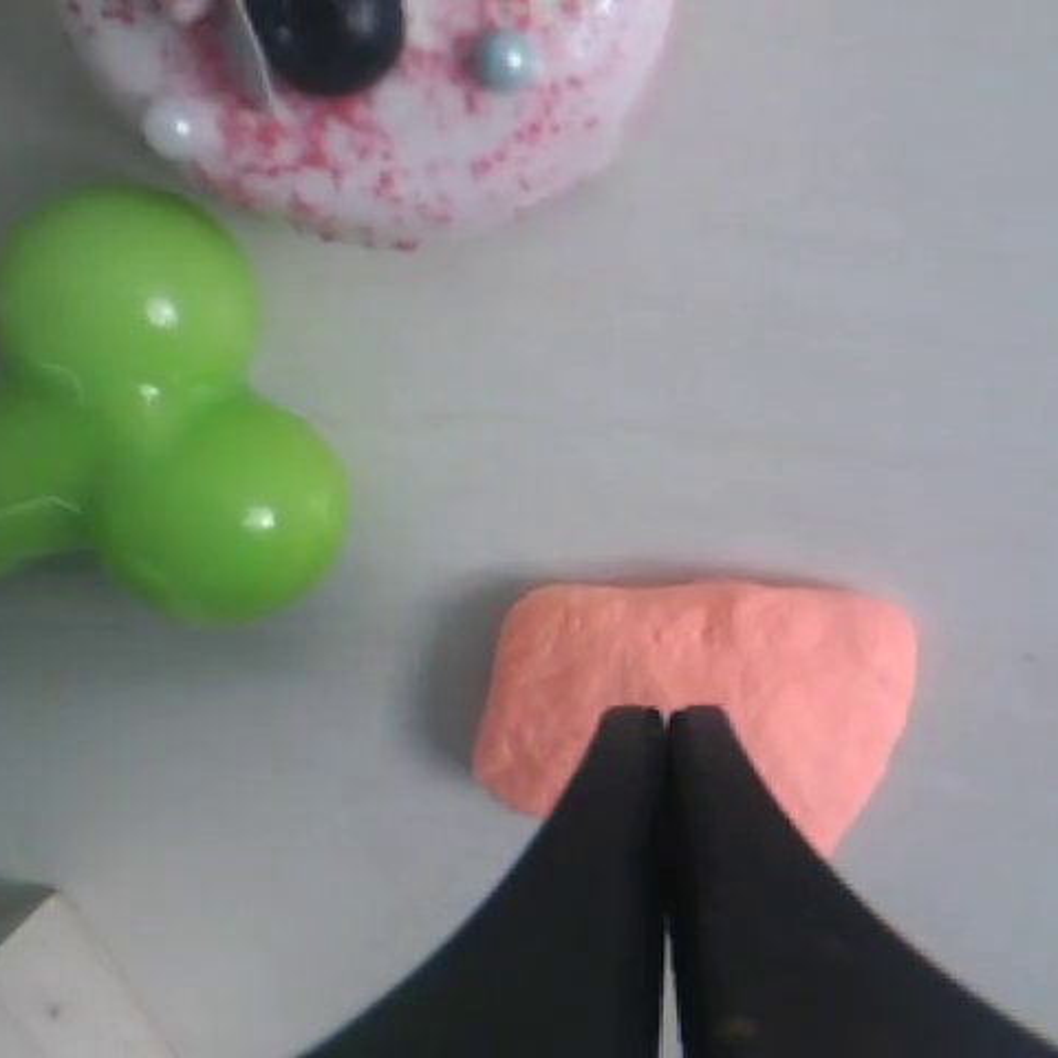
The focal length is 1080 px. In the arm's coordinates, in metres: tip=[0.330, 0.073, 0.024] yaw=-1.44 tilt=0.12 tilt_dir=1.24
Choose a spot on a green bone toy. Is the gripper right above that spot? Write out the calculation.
Green bone toy: at (142, 422)
Going straight down, the gripper lands at: (687, 667)
Offset right in the image ≈ -0.067 m
Offset up in the image ≈ 0.034 m
Image right, in the arm's axes = (cos(yaw), sin(yaw)) = (cos(-1.44), sin(-1.44)) = (0.130, -0.991)
Image up, in the arm's axes = (-sin(yaw), cos(yaw)) = (0.991, 0.130)
Move = offset right × image right + offset up × image up = -0.067 × (0.130, -0.991) + 0.034 × (0.991, 0.130) = (0.025, 0.071) m
Goal = tip + move = (0.330, 0.073) + (0.025, 0.071) = (0.355, 0.144) m
Length of the move = √(0.025² + 0.071²) = 0.075 m
Lined up (within 0.02 m)? 0.075 ≥ 0.02, so no
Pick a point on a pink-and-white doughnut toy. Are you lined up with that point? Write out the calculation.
Pink-and-white doughnut toy: at (375, 100)
Going straight down, the gripper lands at: (687, 667)
Offset right in the image ≈ -0.032 m
Offset up in the image ≈ 0.071 m
Image right, in the arm's axes = (cos(yaw), sin(yaw)) = (cos(-1.44), sin(-1.44)) = (0.130, -0.991)
Image up, in the arm's axes = (-sin(yaw), cos(yaw)) = (0.991, 0.130)
Move = offset right × image right + offset up × image up = -0.032 × (0.130, -0.991) + 0.071 × (0.991, 0.130) = (0.066, 0.041) m
Goal = tip + move = (0.330, 0.073) + (0.066, 0.041) = (0.396, 0.114) m
Length of the move = √(0.066² + 0.041²) = 0.078 m
Lined up (within 0.02 m)? 0.078 ≥ 0.02, so no
